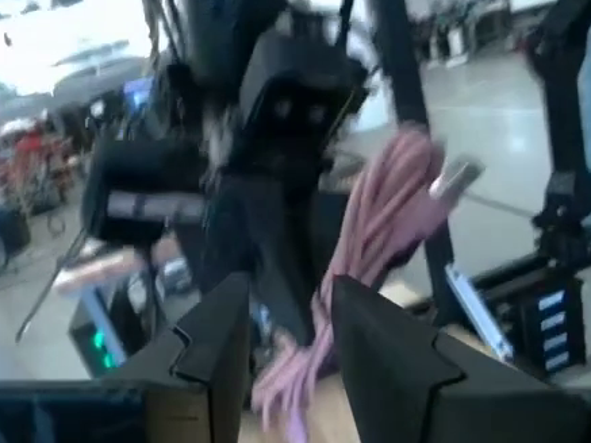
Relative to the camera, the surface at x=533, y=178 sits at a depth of 3.3m.
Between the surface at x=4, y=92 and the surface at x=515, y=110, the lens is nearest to the surface at x=4, y=92.
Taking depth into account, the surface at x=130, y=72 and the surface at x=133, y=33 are 0.4m apart.
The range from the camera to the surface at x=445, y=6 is 4.9m.
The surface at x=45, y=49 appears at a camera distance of 4.1m.
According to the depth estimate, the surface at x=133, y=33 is 4.2m from the camera.
